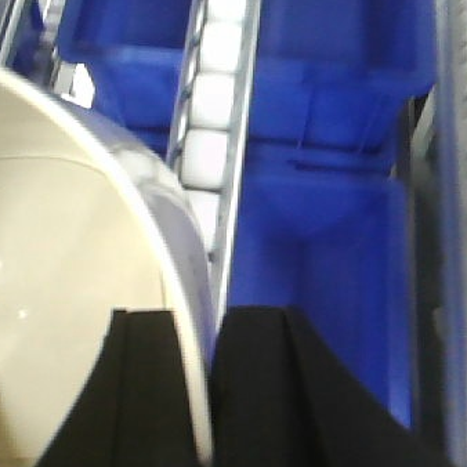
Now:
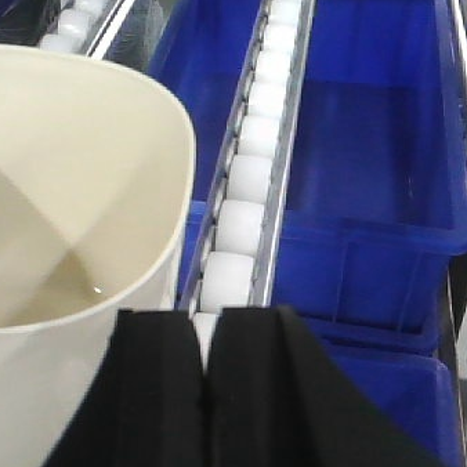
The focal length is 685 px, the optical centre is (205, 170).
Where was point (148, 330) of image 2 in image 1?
on the gripper
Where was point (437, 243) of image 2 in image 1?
[400, 81]
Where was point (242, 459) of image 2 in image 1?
on the gripper
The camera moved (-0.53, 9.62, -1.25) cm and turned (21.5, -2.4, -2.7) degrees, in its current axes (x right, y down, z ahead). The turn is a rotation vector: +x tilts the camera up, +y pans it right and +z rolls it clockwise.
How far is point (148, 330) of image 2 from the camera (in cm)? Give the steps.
Match in image 1: it moves with the camera, so can't triangulate
Estimated depth ≈ 10.2 cm
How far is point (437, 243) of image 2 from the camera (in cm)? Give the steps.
Match in image 1: (400, 81)
Lens distortion: small
Without the rotation = (400, 81) rotated by (-21.5, 2.4, 2.7) degrees = (435, 353)
Parallax in y = 353 - 243 = 110 px
Pixels from centre = 353 - 170 = 183 px
Depth = (focal length × move down - pixels from centre × move ahead) / parallax = (685 × 9.62 - 183 × (-1.25)) / 110 = (6589.7 - (-228.75)) / 110 = 6818.45 / 110 = 62.0 cm
